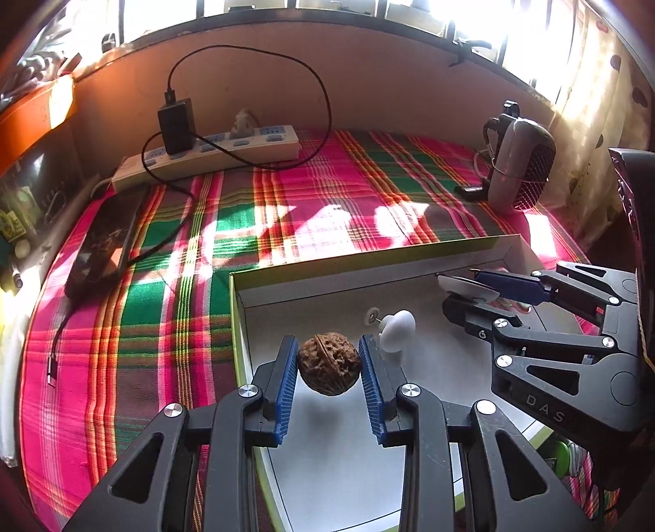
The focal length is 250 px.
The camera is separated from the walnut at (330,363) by 10.4 centimetres.
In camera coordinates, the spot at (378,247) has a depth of 20.2 centimetres.
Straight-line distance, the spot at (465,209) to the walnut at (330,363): 25.4 centimetres.
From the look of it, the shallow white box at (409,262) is 16.5 centimetres from the camera.
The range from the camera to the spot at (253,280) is 13.7 centimetres.
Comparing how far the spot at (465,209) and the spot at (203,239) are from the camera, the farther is the spot at (465,209).
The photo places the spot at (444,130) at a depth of 40.8 centimetres.
